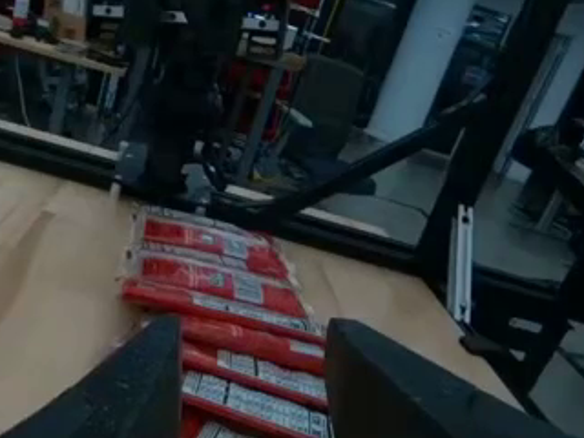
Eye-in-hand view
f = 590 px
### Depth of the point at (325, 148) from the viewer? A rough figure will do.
Roughly 295 centimeters

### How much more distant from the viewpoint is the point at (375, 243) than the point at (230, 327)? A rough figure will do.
Roughly 34 centimeters

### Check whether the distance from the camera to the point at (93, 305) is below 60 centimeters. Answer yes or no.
Yes

